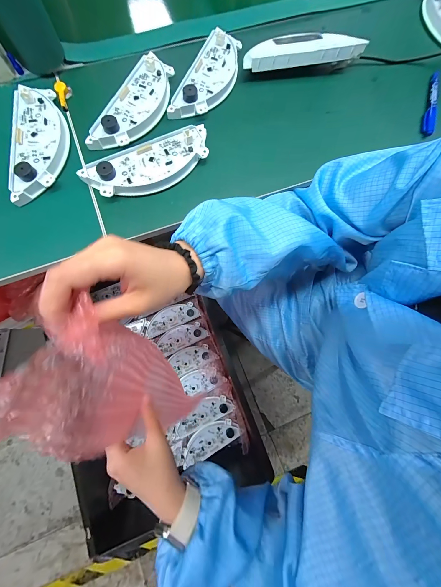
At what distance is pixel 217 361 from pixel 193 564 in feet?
1.401

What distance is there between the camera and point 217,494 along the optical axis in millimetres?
274

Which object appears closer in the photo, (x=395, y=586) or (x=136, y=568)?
(x=395, y=586)

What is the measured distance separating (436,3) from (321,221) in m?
0.527

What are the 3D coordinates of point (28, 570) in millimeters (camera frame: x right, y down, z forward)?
(-716, 1010, 891)

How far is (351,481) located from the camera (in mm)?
232

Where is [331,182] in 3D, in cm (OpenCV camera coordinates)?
(13.7, -14.2, 28.0)

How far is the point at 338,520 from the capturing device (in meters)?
0.227

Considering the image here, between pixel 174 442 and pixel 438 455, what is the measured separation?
618 mm

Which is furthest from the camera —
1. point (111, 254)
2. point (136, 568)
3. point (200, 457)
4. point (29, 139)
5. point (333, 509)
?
point (136, 568)

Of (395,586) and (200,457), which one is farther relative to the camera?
(200,457)

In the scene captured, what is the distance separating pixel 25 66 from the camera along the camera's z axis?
28.3 cm

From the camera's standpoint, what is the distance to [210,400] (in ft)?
2.181

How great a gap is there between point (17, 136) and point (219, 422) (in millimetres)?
738

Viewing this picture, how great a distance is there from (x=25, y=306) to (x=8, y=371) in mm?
552

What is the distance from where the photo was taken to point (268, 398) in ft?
3.382

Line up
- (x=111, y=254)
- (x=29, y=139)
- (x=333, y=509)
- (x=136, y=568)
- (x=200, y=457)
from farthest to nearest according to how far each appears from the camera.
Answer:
(x=136, y=568) > (x=200, y=457) > (x=29, y=139) > (x=333, y=509) > (x=111, y=254)

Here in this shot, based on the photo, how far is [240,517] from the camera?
0.288 metres

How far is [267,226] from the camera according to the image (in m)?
0.256

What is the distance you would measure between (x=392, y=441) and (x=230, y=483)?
185 millimetres

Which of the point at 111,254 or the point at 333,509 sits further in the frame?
the point at 333,509

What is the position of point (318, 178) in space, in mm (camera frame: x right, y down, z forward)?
(120, -146, 276)

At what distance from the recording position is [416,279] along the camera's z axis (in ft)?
0.701
